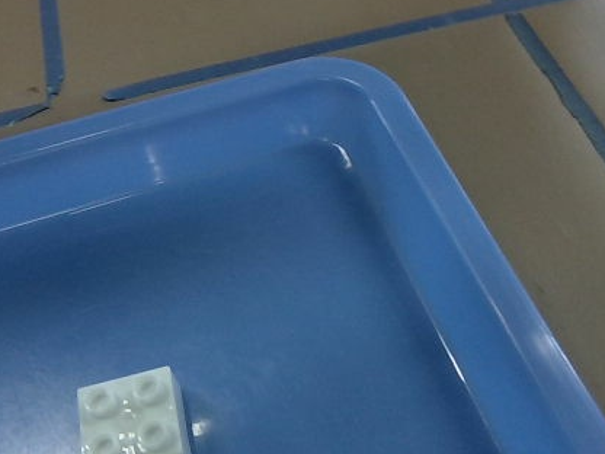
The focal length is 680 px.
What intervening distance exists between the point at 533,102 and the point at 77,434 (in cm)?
24.7

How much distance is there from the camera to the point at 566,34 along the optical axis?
35.1 centimetres

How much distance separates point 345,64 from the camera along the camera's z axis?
0.980 feet

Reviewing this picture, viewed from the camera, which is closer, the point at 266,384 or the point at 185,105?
the point at 266,384

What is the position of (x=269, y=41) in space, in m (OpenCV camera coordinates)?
(-0.017, -0.098, 0.361)

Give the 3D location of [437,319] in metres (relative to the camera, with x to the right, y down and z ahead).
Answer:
(0.051, 0.035, 0.254)

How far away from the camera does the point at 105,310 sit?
10.57 inches

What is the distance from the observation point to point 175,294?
0.27 metres

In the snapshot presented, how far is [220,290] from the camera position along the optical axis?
271mm

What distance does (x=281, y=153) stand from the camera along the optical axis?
0.31 metres

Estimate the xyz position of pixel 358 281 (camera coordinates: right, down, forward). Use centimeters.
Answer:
(2.2, 2.2, 26.9)

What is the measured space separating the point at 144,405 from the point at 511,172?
184 mm

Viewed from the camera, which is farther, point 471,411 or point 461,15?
point 461,15

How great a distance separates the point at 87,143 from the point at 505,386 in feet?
0.62

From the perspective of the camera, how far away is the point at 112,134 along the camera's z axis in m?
0.29

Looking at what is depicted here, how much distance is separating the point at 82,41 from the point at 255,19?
0.10 metres

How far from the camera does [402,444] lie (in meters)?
0.23

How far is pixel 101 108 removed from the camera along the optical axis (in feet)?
1.11

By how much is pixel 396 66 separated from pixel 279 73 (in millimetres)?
74

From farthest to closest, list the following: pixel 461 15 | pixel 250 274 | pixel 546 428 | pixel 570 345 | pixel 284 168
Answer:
pixel 461 15 > pixel 284 168 > pixel 250 274 > pixel 570 345 > pixel 546 428

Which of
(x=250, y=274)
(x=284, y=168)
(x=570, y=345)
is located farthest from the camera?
(x=284, y=168)

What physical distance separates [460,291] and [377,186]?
0.07 m

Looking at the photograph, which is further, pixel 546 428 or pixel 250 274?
pixel 250 274
